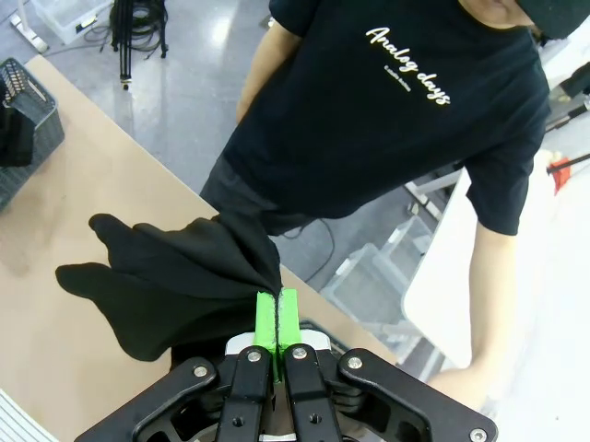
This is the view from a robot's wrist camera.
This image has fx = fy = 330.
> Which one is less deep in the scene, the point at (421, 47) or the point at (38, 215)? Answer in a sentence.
Between the point at (38, 215) and the point at (421, 47), the nearer to the camera turns out to be the point at (421, 47).
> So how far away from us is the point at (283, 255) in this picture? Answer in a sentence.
Along the camera's viewing axis, the point at (283, 255) is 1.67 meters out.
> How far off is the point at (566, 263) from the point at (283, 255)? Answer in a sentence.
The distance from the point at (283, 255) to the point at (566, 263) is 1.61 meters.
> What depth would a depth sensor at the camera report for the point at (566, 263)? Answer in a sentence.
In camera coordinates, the point at (566, 263) has a depth of 1.45 meters.
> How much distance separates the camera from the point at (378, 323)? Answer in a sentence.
Seen from the camera, the point at (378, 323) lies at a depth of 1.68 meters.
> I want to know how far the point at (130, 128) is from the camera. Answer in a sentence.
In camera coordinates, the point at (130, 128) has a depth of 1.47 meters.
